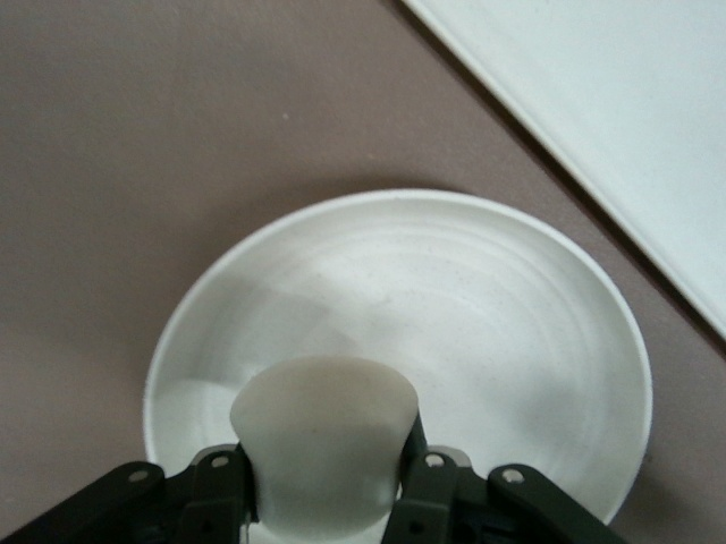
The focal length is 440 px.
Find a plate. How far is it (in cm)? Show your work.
Pixel: (455, 289)
Opposite edges: (171, 317), (649, 369)
Size in pixels = sqrt((649 - 171)^2 + (369 - 317)^2) = 481 px
Physical size: about 17.9 cm
Depth = focal length * physical size / size in pixels = 440 * 17.9 / 481 = 16.4 cm
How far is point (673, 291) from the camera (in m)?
0.183
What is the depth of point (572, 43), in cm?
15.1
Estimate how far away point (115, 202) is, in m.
0.166
